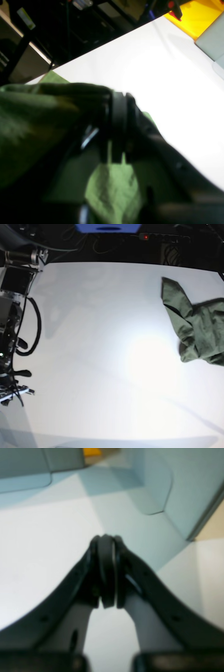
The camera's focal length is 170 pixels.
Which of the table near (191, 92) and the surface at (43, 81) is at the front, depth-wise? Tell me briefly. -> Looks like the surface at (43, 81).
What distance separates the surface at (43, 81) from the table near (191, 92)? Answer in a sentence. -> It comes to 387 mm.
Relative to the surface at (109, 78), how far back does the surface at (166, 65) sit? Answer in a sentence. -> My estimate is 116 mm.
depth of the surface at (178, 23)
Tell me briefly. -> Roughly 661 mm.
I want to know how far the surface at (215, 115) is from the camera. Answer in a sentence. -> It's 460 mm away.
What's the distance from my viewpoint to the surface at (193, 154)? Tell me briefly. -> 356 mm.
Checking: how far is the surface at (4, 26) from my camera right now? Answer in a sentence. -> It's 806 mm away.
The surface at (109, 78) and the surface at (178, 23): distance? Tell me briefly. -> roughly 475 mm
